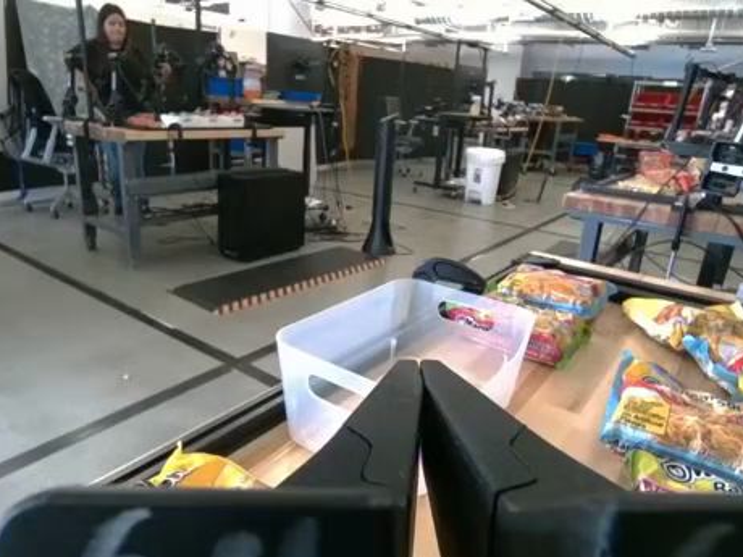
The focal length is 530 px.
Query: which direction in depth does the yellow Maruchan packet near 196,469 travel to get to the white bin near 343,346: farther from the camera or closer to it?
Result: farther
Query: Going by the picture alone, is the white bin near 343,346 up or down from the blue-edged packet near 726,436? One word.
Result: up
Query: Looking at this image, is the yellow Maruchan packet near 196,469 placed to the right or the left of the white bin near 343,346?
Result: left
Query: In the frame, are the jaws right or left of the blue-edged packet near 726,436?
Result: left
